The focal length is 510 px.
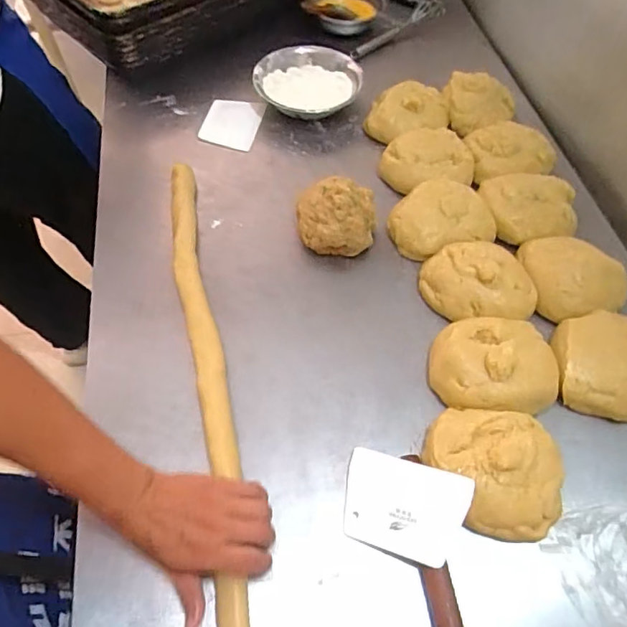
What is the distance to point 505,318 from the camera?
0.65 meters

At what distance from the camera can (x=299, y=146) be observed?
0.85 meters

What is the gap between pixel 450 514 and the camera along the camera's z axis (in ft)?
1.70

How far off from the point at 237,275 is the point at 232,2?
591mm

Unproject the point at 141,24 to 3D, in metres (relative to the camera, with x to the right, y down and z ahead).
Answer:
(-0.291, -0.491, 0.858)

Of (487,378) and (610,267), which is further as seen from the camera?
(610,267)

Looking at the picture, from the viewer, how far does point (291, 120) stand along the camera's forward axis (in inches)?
34.44

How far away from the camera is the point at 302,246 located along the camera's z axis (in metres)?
0.76

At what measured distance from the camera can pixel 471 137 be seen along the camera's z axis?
2.748 ft

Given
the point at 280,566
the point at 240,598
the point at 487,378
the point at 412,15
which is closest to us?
the point at 240,598

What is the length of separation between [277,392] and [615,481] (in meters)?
0.40

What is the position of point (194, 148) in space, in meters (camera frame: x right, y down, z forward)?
(-0.202, -0.282, 0.861)

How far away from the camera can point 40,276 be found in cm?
109.5

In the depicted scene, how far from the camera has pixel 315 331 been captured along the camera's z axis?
0.67 m

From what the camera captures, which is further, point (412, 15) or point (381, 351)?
point (412, 15)

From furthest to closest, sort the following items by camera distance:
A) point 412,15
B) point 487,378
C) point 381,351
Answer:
point 412,15
point 381,351
point 487,378

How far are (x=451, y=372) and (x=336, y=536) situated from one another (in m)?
0.23

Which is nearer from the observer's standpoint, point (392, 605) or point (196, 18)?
point (392, 605)

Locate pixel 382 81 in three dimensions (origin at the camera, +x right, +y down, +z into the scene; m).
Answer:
(0.139, -0.470, 1.025)

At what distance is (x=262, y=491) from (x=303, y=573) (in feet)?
0.34

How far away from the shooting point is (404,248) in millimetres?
738

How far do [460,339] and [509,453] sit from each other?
14.9 cm

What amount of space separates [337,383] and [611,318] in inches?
14.08
